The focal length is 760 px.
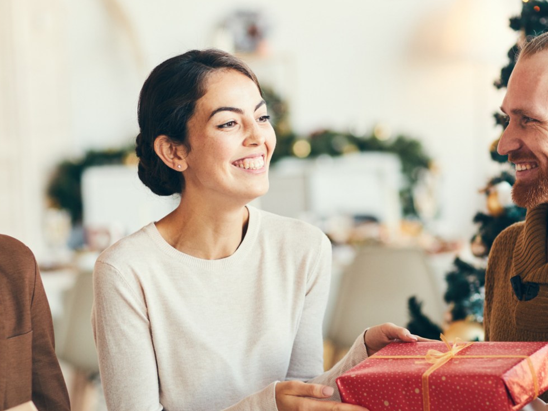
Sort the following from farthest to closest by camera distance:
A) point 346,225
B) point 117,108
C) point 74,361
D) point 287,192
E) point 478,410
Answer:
point 117,108
point 287,192
point 346,225
point 74,361
point 478,410

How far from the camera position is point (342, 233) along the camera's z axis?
181 inches

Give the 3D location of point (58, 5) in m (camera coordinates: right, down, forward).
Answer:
(-1.96, -1.81, 6.84)

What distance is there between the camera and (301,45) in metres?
7.05

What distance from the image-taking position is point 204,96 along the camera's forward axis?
67.7 inches

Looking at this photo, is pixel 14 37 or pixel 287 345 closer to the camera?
pixel 287 345

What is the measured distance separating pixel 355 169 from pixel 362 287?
8.55 ft

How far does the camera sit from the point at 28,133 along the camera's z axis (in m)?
6.78

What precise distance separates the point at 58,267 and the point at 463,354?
343 centimetres

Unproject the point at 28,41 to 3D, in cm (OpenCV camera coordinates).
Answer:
(-221, -147, 679)

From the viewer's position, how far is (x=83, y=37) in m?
7.10

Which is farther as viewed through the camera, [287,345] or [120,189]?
[120,189]

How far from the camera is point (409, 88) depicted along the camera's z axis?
6.94 metres

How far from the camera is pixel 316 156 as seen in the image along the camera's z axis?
6361 millimetres

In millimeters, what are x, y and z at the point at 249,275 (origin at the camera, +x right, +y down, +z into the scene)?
(-56, 162, 1754)

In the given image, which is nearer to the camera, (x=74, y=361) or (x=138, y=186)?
(x=74, y=361)

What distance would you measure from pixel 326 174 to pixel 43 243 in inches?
105

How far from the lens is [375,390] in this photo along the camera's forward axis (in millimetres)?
1298

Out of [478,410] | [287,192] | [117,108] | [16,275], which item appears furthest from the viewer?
[117,108]

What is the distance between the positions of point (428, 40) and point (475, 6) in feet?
1.88

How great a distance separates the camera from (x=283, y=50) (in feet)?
23.2

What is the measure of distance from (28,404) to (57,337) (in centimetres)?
293

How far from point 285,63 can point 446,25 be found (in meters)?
1.49
